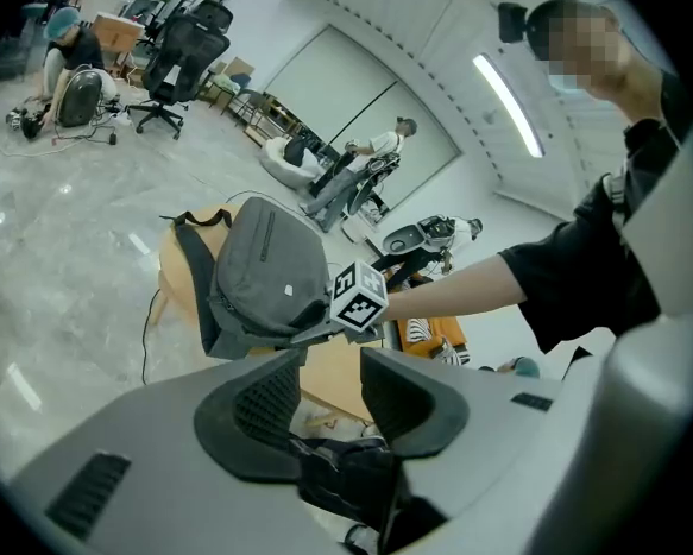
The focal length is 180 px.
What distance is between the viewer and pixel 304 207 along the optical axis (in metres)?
2.09

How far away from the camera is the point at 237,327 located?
0.29m

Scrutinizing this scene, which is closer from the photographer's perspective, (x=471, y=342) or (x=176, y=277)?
(x=176, y=277)

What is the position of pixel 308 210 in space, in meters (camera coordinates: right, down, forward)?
(-0.461, -0.817, 2.071)

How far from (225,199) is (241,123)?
2.48m

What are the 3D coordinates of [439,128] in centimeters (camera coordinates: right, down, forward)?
(169.5, -257.5, 240.8)

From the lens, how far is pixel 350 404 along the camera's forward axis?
0.48m

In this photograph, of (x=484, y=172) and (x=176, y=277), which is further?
(x=484, y=172)

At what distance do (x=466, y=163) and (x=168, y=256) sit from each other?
397.5cm

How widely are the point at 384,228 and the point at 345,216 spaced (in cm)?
82.5

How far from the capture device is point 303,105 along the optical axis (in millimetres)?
2268

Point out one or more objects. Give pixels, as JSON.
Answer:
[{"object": "backpack", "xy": [265, 269]}]

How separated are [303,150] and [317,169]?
34.8 centimetres

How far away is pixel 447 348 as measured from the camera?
1525 mm

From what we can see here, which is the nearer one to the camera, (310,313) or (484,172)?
(310,313)

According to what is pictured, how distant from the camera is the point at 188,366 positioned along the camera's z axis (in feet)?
1.71

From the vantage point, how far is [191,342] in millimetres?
578

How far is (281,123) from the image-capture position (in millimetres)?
2226
